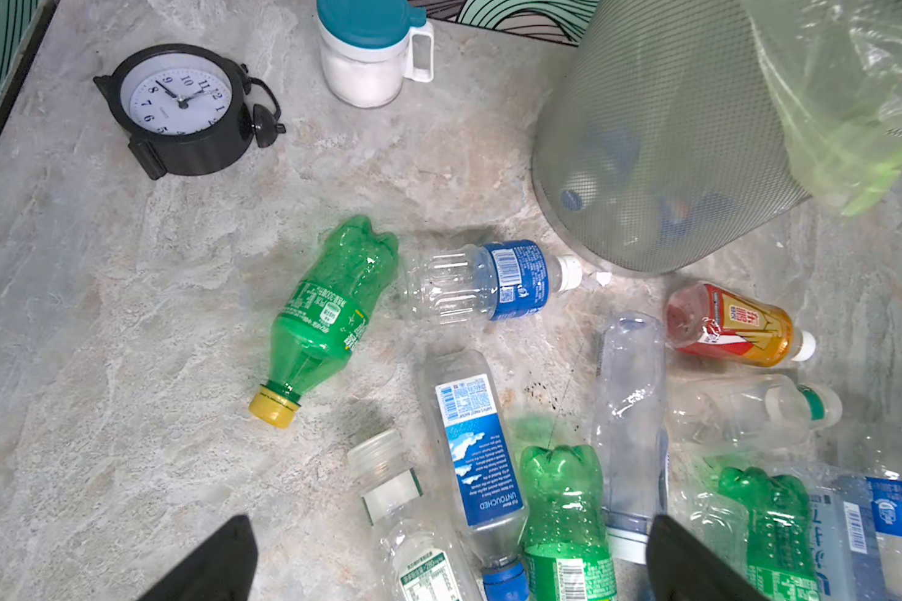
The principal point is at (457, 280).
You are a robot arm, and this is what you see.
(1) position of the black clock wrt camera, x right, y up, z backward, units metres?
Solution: (-0.240, 0.165, -0.359)
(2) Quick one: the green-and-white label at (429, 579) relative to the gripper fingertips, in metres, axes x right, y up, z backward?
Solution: (-0.013, -0.113, -0.159)
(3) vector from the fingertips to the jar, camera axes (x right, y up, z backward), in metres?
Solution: (-0.074, 0.281, -0.277)
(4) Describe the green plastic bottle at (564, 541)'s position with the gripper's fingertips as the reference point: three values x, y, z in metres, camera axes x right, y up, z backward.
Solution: (0.077, -0.106, -0.186)
